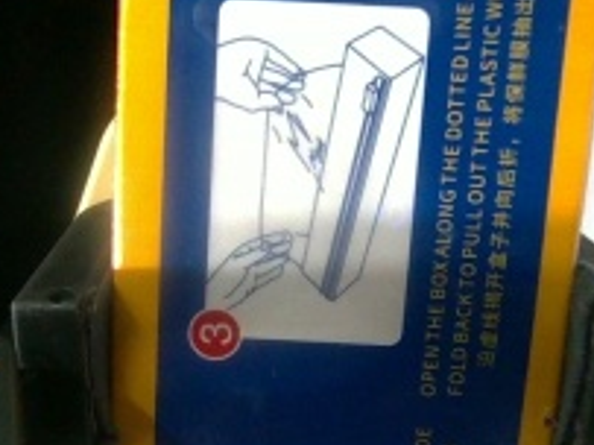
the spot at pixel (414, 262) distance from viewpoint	77 millimeters.
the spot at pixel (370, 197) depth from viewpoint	75 millimeters.
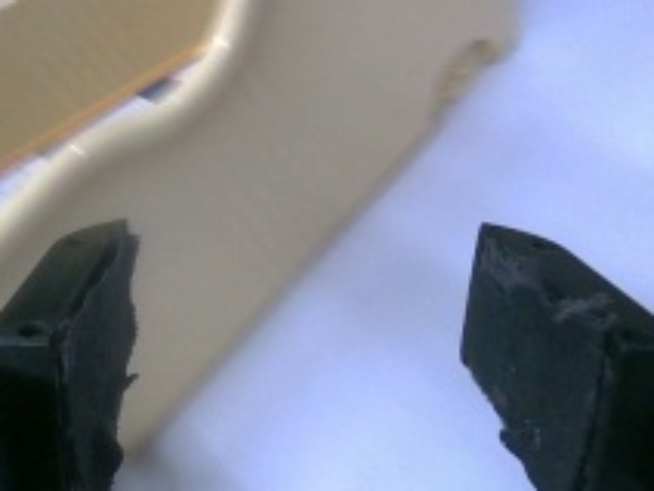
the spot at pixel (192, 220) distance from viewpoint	263 millimeters.
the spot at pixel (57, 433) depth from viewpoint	69 millimeters.
